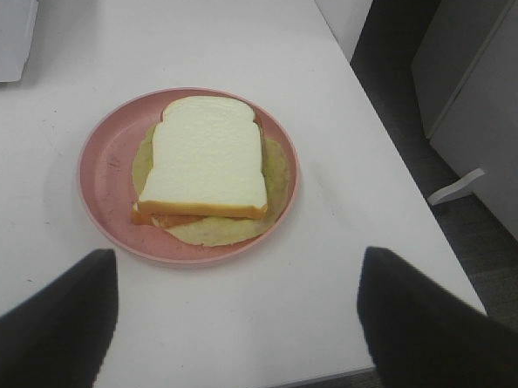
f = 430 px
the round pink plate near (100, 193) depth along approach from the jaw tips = 10.8 in
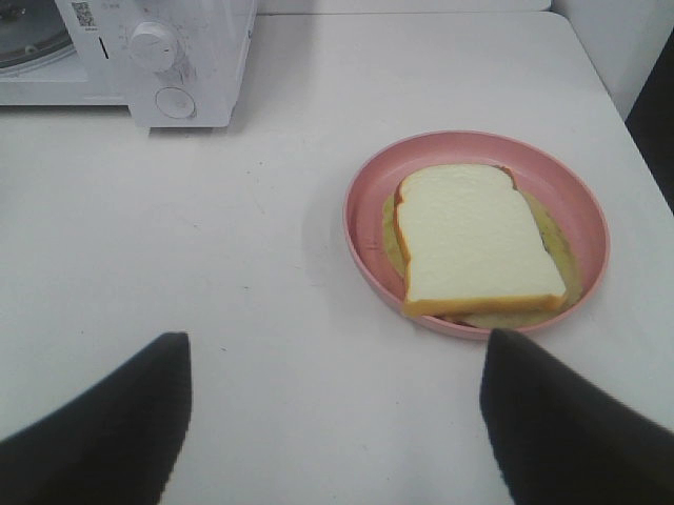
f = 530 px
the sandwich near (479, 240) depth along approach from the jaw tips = 9.8 in
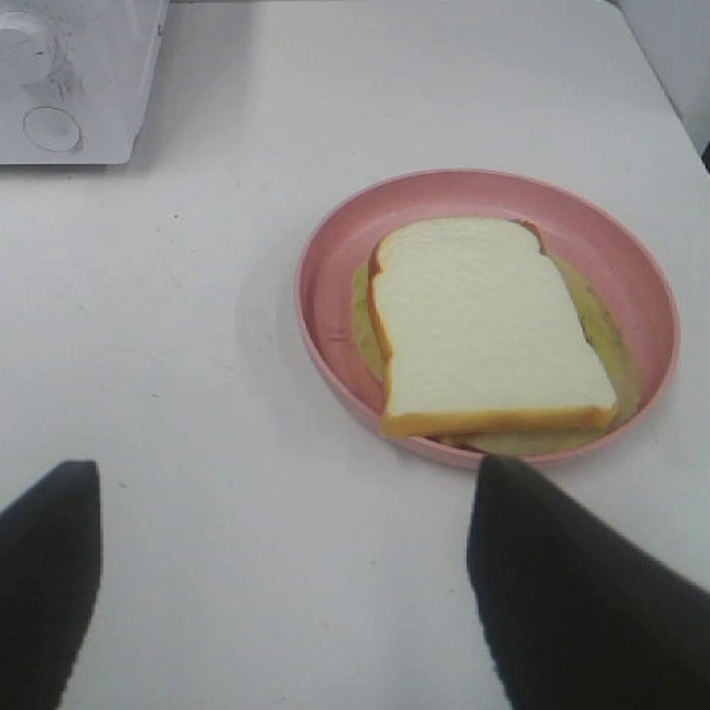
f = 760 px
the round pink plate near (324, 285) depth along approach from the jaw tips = 12.8 in
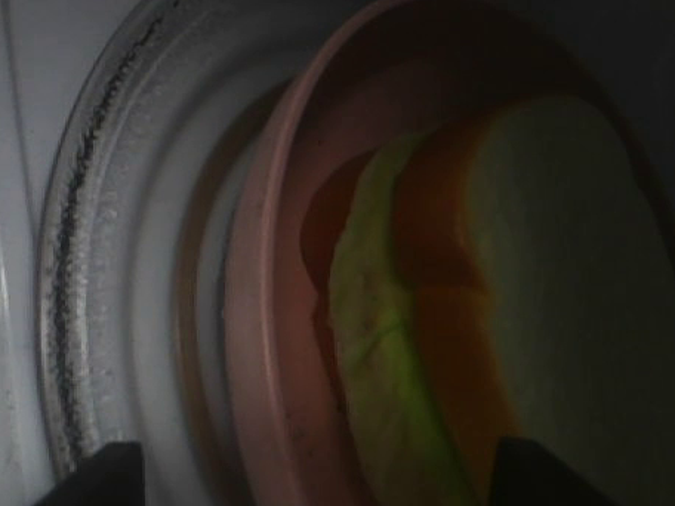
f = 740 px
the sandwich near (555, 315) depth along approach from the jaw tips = 3.0 in
